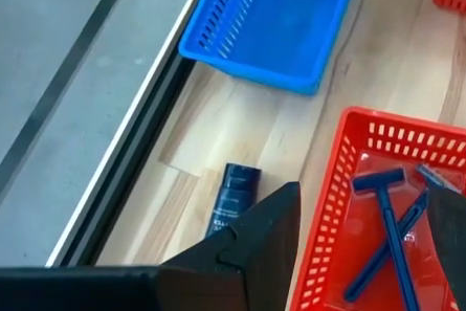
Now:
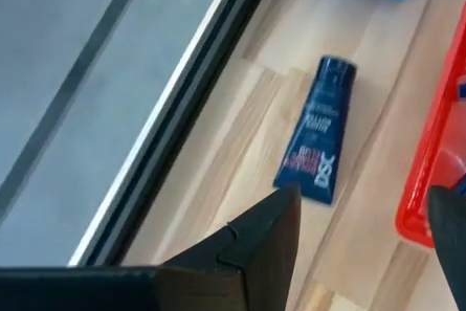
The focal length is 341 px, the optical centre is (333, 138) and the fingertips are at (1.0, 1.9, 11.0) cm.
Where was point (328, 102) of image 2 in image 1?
[233, 208]
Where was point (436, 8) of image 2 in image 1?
[333, 106]
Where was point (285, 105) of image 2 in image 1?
[199, 205]
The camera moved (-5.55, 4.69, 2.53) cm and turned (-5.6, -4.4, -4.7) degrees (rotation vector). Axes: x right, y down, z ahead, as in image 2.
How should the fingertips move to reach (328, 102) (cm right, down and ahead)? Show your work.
Match in image 1: (233, 208)
Lens distortion: small
Corrected for the turn = (233, 208) rotated by (5.6, 4.4, 4.7) degrees = (258, 166)
Disparity in x = 258 − 328 = -70 px
Pixels from centre = 258 − 333 = -75 px
Depth = (focal length × move right − pixels from centre × move ahead) / disparity = (341 × (-5.55) − (-75) × 2.53) / (-70) = (-1892.55 − (-189.75)) / (-70) = -1702.8 / (-70) = 24.3 cm
Right of the camera = (x − centre x) × depth / focal length = (328 − 333) × 24.3 / 341 = -0.4 cm
Down from the camera = (y − centre y) × depth / focal length = (102 − 138) × 24.3 / 341 = -2.6 cm
Offset = (right, down, depth) − fingertips = (-0.4, -2.6, 24.3) − (1.0, 1.9, 11.0) = (-1.4, -4.5, 13.3) cm
Between the fingers? no
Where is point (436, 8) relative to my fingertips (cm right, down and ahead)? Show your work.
Match in image 1: (333, 106)
Lens distortion: small
Corrected for the turn = (333, 106) rotated by (5.6, 4.4, 4.7) degrees = (363, 73)
Disparity in x = 363 − 436 = -73 px
Pixels from centre = 363 − 333 = 30 px
Depth = (focal length × move right − pixels from centre × move ahead) / disparity = (341 × (-5.55) − 30 × 2.53) / (-73) = (-1892.55 − 75.9) / (-73) = -1968.45 / (-73) = 27.0 cm
Right of the camera = (x − centre x) × depth / focal length = (436 − 333) × 27.0 / 341 = 8.2 cm
Down from the camera = (y − centre y) × depth / focal length = (8 − 138) × 27.0 / 341 = -10.3 cm
Offset = (right, down, depth) − fingertips = (8.2, -10.3, 27.0) − (1.0, 1.9, 11.0) = (7.2, -12.2, 16.0) cm
Between the fingers? no
